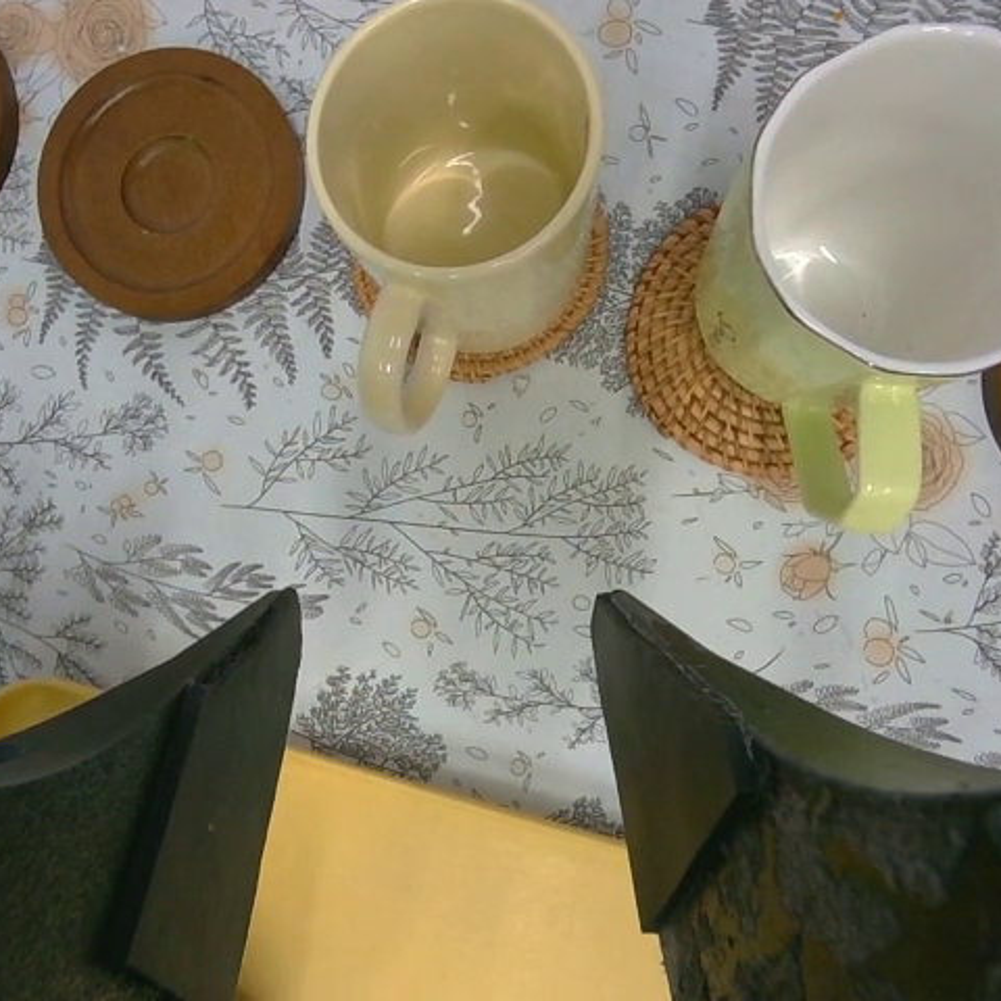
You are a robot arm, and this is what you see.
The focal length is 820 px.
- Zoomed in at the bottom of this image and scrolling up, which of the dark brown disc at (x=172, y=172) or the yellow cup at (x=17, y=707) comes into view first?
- The yellow cup
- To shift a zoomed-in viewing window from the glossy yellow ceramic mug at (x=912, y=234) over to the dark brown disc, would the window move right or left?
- Left
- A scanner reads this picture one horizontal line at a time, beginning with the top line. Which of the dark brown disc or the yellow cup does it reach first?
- The dark brown disc
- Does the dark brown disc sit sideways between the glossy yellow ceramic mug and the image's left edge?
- Yes
